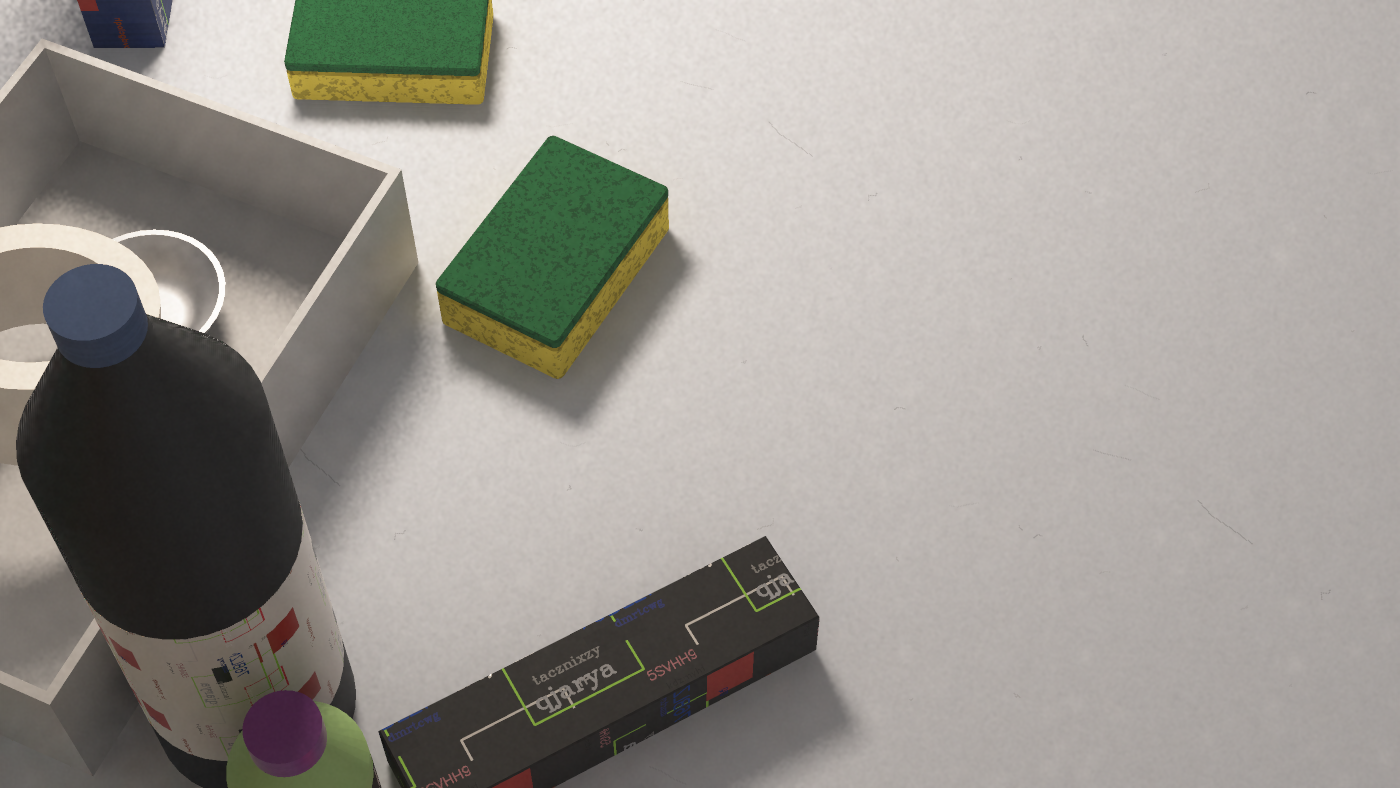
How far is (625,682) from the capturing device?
925mm

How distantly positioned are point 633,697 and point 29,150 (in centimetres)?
42.7

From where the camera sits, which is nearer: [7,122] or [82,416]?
[82,416]

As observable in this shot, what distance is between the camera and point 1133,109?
1.14 meters

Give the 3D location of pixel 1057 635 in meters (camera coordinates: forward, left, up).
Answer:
(0.975, -0.161, -0.109)

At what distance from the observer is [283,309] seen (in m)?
1.07

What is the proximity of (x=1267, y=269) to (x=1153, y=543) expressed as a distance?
0.17 m

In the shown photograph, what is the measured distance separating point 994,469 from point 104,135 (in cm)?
48.2

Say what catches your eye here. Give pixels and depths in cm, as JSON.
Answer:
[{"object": "bottle", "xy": [177, 519], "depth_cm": 73.7}, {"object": "sponge", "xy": [553, 256], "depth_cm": 104.5}]

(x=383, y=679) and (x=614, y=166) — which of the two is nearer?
(x=383, y=679)

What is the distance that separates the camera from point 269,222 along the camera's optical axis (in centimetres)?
109.4

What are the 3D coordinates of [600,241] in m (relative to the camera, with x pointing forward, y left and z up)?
(1.050, 0.048, 0.074)

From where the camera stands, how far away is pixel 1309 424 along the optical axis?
103.5 cm

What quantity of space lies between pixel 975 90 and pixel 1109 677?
1.119 ft

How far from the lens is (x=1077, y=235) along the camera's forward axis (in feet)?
3.59

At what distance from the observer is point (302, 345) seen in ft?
3.23

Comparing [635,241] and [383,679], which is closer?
[383,679]

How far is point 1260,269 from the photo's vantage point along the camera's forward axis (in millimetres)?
1084
